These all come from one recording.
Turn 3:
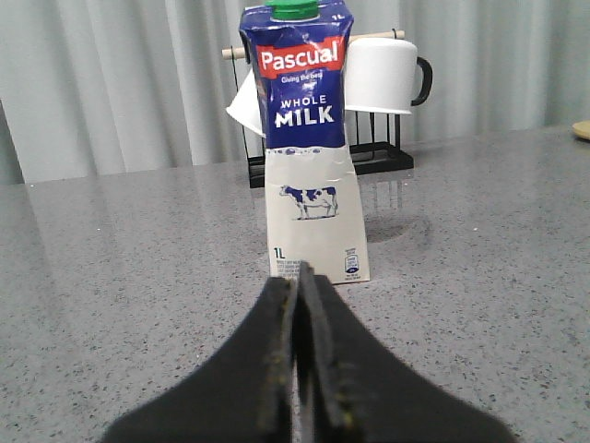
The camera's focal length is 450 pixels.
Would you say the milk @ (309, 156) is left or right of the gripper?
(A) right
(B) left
A
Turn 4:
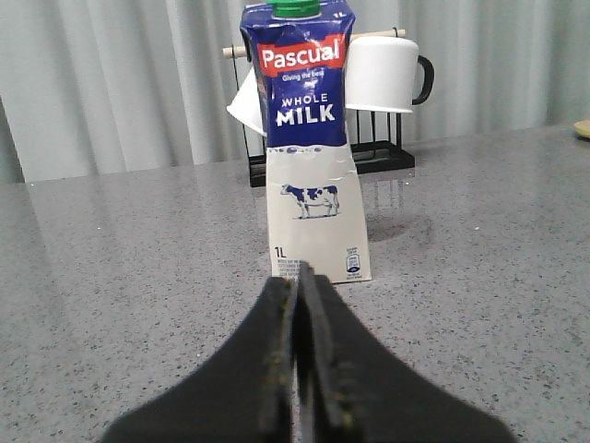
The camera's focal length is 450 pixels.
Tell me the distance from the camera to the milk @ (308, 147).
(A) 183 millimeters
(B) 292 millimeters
B
